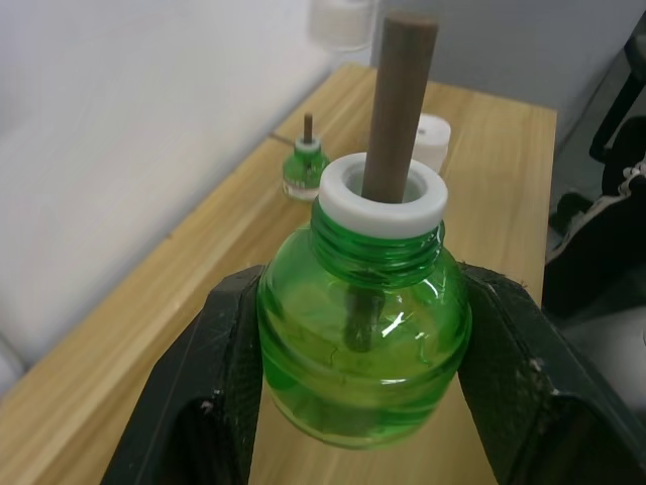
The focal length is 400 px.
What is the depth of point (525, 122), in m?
0.47
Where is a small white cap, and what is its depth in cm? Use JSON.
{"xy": [414, 217], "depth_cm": 6.3}
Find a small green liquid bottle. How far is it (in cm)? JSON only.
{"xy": [364, 312], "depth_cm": 6.9}
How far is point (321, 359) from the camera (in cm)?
7.1
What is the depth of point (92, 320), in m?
0.28
